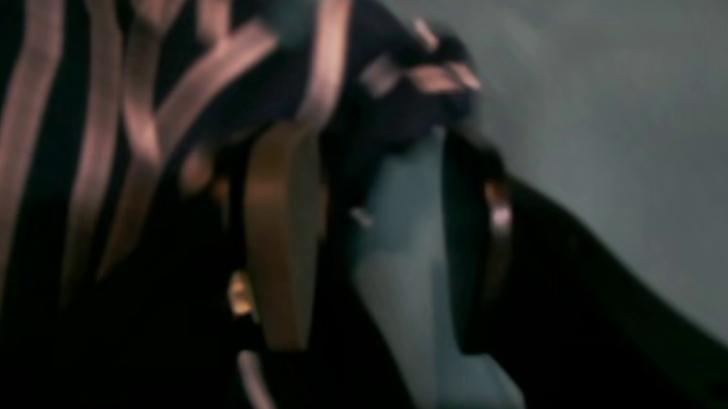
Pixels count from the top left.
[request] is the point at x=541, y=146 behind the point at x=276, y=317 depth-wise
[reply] yes
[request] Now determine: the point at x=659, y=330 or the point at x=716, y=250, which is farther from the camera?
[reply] the point at x=716, y=250
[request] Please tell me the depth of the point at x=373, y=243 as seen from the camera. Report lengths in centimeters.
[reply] 15.0 centimeters
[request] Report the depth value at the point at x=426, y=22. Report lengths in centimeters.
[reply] 17.2 centimeters
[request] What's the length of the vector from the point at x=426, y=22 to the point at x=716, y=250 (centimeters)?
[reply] 10.8 centimeters
